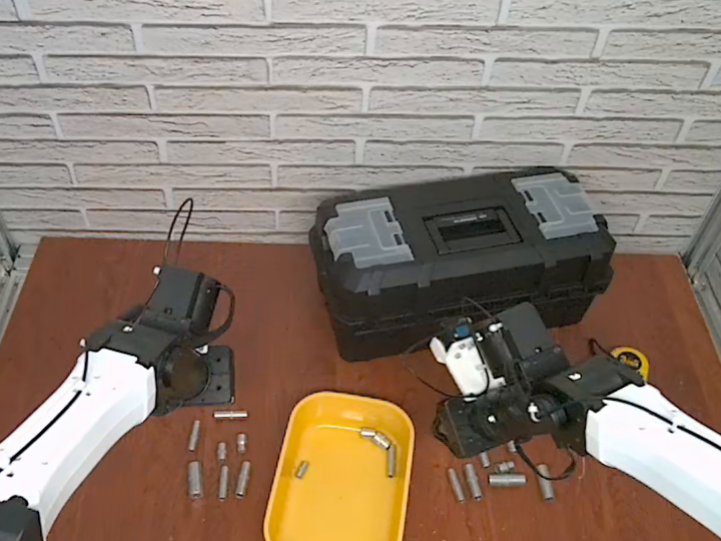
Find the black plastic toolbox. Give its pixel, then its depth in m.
(398, 268), 0.974 m
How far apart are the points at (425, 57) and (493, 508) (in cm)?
61.6
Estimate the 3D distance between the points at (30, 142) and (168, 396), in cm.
65.5
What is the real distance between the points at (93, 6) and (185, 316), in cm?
50.1
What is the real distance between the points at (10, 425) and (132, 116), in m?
0.479
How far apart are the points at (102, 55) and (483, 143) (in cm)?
57.0
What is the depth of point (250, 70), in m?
1.016
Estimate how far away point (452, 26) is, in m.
0.966
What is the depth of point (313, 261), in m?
1.104
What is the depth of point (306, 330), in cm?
113.6
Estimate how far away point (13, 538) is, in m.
0.444
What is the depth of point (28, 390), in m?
1.068
